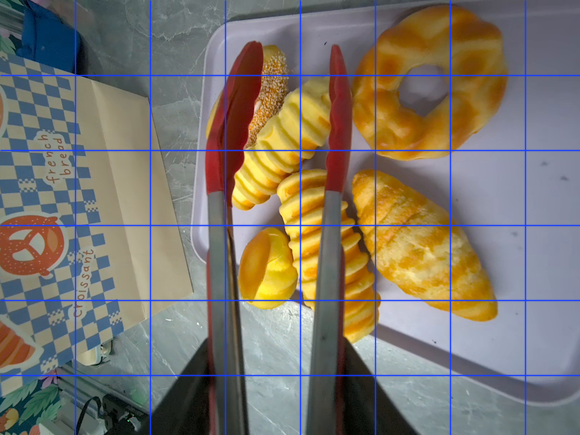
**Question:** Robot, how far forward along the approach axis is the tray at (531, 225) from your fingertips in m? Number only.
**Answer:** 0.094

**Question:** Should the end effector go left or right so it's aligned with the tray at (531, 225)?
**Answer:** right

